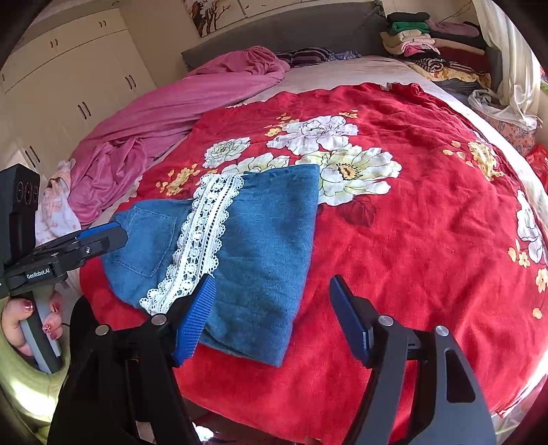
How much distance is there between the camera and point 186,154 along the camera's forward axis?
0.494 m

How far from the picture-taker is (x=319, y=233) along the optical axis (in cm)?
20.9

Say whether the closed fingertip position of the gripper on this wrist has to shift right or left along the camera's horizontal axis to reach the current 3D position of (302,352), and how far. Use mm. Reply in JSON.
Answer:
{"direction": "right", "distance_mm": 23}

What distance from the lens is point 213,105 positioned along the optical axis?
0.741 m

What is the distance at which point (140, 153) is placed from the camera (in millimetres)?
610

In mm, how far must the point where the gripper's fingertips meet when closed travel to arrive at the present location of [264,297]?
45

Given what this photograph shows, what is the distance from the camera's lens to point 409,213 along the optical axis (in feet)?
0.621

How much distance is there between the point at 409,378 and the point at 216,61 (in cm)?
144.8

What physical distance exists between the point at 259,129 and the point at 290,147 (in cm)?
15.2

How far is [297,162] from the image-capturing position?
0.320 meters

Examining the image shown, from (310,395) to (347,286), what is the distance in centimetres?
10.6

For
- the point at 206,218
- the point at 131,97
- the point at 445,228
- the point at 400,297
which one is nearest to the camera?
the point at 400,297

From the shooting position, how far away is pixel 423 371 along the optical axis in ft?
0.168

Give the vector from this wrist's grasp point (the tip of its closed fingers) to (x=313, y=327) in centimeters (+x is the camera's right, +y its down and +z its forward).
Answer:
(3.3, 4.7, 2.5)

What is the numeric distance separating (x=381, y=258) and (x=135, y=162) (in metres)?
0.733

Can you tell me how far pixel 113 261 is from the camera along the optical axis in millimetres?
245

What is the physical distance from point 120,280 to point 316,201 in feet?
0.904

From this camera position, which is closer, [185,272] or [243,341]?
[243,341]

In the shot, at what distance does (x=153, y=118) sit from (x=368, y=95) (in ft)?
2.410

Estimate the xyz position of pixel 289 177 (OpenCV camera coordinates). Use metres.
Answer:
(0.021, -0.058, 0.253)

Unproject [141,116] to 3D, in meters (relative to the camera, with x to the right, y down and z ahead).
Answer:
(-0.497, -0.415, 0.608)

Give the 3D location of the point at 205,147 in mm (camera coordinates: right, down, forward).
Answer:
(-160, -186, 463)

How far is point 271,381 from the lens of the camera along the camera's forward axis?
0.455 ft

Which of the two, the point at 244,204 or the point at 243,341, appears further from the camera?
the point at 244,204

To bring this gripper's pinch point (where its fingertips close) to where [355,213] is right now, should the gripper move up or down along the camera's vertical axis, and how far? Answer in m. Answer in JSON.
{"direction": "up", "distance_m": 0.049}

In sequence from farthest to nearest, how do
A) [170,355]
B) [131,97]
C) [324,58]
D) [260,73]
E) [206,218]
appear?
[131,97] → [324,58] → [260,73] → [206,218] → [170,355]

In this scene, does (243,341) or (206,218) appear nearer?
(243,341)
